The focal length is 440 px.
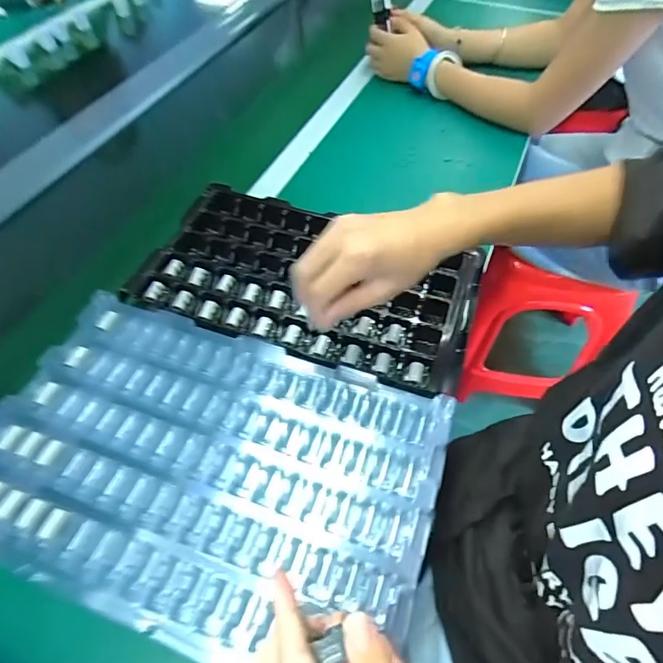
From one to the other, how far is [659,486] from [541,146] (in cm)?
77.1

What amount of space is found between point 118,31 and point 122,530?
1555 millimetres

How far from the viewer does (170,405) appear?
15.40 inches

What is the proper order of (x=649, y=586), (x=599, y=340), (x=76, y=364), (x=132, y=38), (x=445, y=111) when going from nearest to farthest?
(x=649, y=586), (x=76, y=364), (x=445, y=111), (x=599, y=340), (x=132, y=38)

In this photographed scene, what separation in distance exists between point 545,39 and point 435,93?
0.222 metres

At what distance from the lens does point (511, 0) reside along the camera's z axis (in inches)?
38.93

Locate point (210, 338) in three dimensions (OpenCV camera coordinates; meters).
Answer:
(-0.116, 0.006, 0.421)

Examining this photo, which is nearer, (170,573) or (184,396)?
(170,573)

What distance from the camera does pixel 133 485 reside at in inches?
13.82

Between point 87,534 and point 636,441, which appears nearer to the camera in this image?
point 636,441

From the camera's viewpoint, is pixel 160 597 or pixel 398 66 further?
pixel 398 66

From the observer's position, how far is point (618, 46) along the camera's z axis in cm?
53.5

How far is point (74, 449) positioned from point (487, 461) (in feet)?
1.300

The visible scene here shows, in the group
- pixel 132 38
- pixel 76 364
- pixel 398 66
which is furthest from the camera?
pixel 132 38

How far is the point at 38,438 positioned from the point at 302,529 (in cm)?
23.2

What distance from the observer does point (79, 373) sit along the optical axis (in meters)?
0.405

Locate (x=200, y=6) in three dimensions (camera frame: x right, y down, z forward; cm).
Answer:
(-44.3, -109.7, 147.4)

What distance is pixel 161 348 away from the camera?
16.71 inches

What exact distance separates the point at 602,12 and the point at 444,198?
0.381 m

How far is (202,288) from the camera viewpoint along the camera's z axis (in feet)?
1.573

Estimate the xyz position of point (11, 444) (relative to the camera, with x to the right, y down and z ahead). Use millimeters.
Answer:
(-264, 93, 359)

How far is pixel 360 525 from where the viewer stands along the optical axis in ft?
1.085

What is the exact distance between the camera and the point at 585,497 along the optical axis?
0.808 ft
